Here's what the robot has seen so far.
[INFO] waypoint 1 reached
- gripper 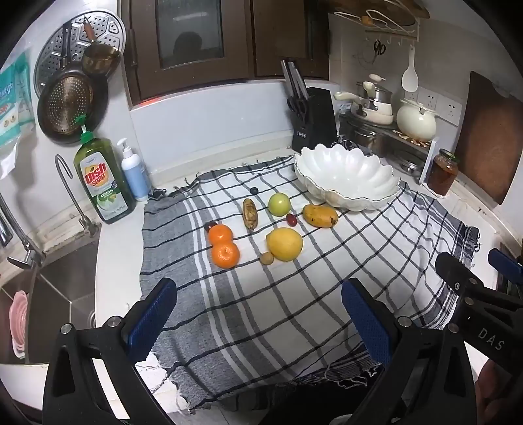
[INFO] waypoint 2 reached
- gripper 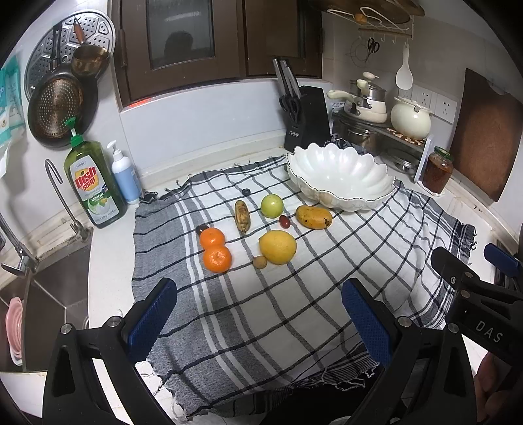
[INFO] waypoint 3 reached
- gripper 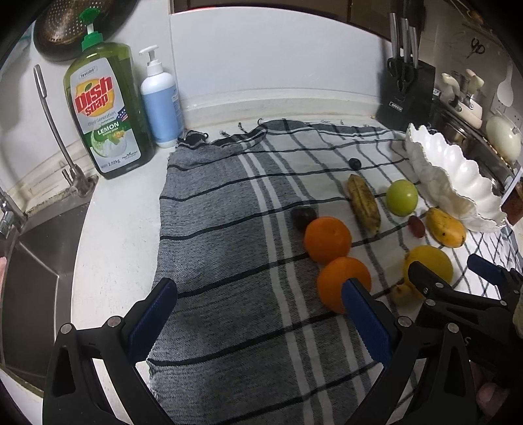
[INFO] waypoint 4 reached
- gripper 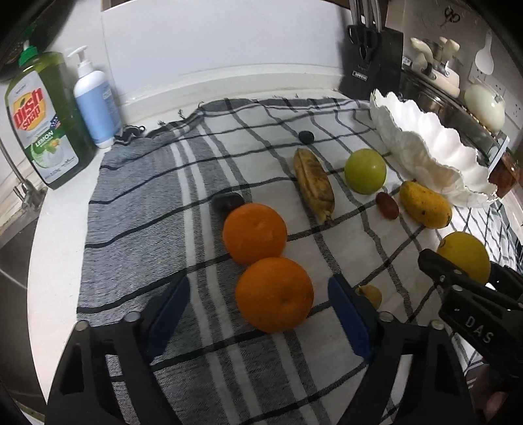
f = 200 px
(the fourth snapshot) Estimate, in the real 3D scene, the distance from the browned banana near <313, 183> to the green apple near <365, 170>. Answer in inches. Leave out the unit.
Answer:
2.4
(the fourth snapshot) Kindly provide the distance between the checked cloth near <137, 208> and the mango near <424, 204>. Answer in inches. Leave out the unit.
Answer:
11.9
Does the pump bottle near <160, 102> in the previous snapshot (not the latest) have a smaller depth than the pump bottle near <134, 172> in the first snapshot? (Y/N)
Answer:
Y
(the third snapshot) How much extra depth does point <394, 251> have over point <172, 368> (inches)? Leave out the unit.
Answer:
2.8
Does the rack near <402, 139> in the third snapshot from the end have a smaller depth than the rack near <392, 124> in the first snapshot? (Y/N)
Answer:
Y
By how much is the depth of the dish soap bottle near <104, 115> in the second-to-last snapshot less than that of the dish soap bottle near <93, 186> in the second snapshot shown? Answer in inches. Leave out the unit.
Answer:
6.5
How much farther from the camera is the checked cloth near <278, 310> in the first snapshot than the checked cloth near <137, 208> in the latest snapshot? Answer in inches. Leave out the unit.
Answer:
4.0
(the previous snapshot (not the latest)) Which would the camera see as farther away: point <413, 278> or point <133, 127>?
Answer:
point <133, 127>
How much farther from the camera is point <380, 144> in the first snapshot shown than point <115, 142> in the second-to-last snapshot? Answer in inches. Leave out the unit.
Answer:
15.3
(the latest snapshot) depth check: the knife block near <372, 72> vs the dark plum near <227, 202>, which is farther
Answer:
knife block
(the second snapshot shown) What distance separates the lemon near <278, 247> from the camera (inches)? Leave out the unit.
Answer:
12.3
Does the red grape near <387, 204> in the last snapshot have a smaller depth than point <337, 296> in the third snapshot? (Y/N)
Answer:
N
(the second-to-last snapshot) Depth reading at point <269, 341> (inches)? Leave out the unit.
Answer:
5.6
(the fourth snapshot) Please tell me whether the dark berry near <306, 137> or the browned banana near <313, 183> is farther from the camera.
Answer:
dark berry
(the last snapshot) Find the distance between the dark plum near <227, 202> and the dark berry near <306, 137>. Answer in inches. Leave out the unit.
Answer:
6.1
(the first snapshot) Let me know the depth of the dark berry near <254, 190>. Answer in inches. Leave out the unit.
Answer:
19.3
